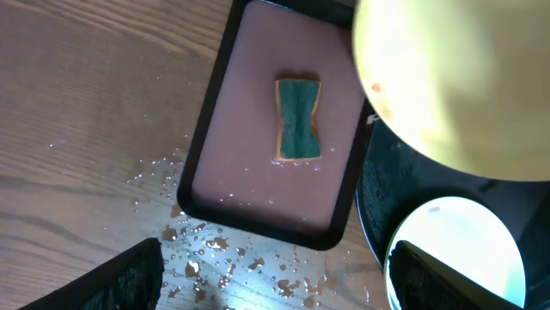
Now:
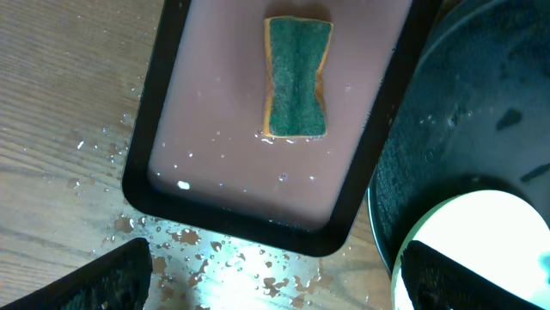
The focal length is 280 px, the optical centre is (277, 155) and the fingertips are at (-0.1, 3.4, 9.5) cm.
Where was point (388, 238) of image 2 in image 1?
[378, 241]
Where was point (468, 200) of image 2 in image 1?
[438, 204]
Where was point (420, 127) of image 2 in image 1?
[392, 151]
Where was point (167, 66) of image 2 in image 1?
[208, 114]
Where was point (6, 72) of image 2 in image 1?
[98, 122]
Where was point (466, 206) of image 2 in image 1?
[436, 210]
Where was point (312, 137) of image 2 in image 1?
[311, 159]
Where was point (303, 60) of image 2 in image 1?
[302, 107]
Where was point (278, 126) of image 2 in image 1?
[287, 152]
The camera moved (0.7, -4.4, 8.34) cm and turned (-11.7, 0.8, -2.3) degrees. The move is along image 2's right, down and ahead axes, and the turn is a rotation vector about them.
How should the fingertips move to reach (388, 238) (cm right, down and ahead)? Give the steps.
Match in image 1: (378, 241)
Lens distortion: small
With the camera's turn undone = (378, 241) rotated by (11.7, -0.8, 2.3) degrees = (367, 185)
Parallax in y = 185 - 238 = -53 px
Pixels from centre = 185 - 155 = 30 px
Depth = (focal length * move down - pixels from centre * move ahead) / parallax = (280 * (-4.4) - 30 * 8.34) / (-53) = (-1232 - 250.2) / (-53) = -1482.2 / (-53) = 28.0 cm
Right of the camera = (x - centre x) * depth / focal length = (388 - 277) * 28.0 / 280 = 11.1 cm
Down from the camera = (y - centre y) * depth / focal length = (238 - 155) * 28.0 / 280 = 8.3 cm
From the fingertips = (right, down, depth) - fingertips = (11.1, 8.3, 28.0) - (-0.1, 3.4, 9.5) = (11.2, 4.9, 18.5) cm
Is that point where the fingertips would close? no
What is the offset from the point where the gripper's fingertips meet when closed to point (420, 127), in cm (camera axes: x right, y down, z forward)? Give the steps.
Match in image 1: (392, 151)
Lens distortion: small
With the camera's turn undone = (392, 151) rotated by (11.7, -0.8, 2.3) degrees = (391, 98)
Parallax in x = 391 - 420 = -29 px
Pixels from centre = 391 - 277 = 114 px
Depth = (focal length * move right - pixels from centre * move ahead) / parallax = (280 * 0.7 - 114 * 8.34) / (-29) = (196 - 950.76) / (-29) = -754.76 / (-29) = 26.0 cm
Right of the camera ~ 13.4 cm
Down from the camera ~ -2.7 cm
From the fingertips = (right, down, depth) - fingertips = (13.4, -2.7, 26.0) - (-0.1, 3.4, 9.5) = (13.5, -6.1, 16.5) cm
Is that point where the fingertips would close? no
